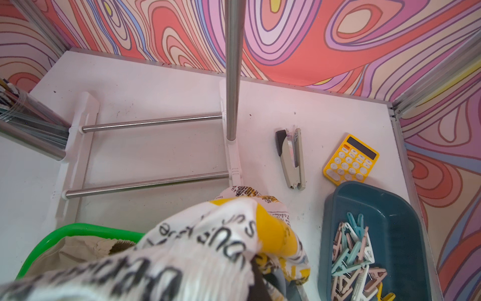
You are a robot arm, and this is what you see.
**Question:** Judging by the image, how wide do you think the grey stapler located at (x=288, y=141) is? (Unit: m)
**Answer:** Roughly 0.053 meters

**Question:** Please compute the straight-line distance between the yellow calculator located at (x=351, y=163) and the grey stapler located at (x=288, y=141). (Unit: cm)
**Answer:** Roughly 17.1 centimeters

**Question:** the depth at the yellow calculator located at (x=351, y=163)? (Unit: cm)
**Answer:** Roughly 43.6 centimeters

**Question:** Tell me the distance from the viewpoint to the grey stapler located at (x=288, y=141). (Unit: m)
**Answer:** Roughly 0.446 meters

